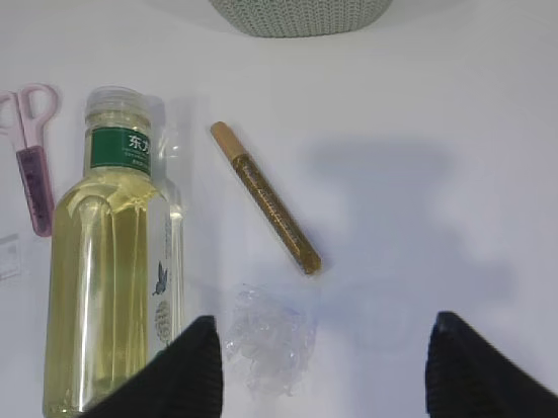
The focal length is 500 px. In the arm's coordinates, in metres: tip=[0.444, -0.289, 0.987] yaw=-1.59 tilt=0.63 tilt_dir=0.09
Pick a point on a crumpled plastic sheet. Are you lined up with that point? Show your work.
Crumpled plastic sheet: pixel (268, 339)
Going straight down, the gripper lands at: (341, 325)
Gap right in the image ~ -0.047 m
Gap up in the image ~ -0.008 m
Image right, in the arm's axes = (cos(yaw), sin(yaw)) = (cos(-1.59), sin(-1.59)) = (-0.019, -1.000)
Image up, in the arm's axes = (-sin(yaw), cos(yaw)) = (1.000, -0.019)
Move = gap right * image right + gap up * image up = -0.047 * (-0.019, -1.000) + (-0.008) * (1.000, -0.019) = (-0.007, 0.047) m
Target = tip + move = (0.444, -0.289) + (-0.007, 0.047) = (0.437, -0.242) m
Length of the move = sqrt((-0.007)**2 + 0.047**2) = 0.048 m
Lined up (within 0.02 m)? 0.048 >= 0.02, so no
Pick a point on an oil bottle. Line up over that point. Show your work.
Oil bottle: pixel (106, 254)
Going straight down, the gripper lands at: (341, 325)
Gap right in the image ~ -0.131 m
Gap up in the image ~ 0.042 m
Image right, in the arm's axes = (cos(yaw), sin(yaw)) = (cos(-1.59), sin(-1.59)) = (-0.019, -1.000)
Image up, in the arm's axes = (-sin(yaw), cos(yaw)) = (1.000, -0.019)
Move = gap right * image right + gap up * image up = -0.131 * (-0.019, -1.000) + 0.042 * (1.000, -0.019) = (0.044, 0.130) m
Target = tip + move = (0.444, -0.289) + (0.044, 0.130) = (0.488, -0.159) m
Length of the move = sqrt(0.044**2 + 0.130**2) = 0.137 m
Already lined up (within 0.02 m)? 0.137 >= 0.02, so no
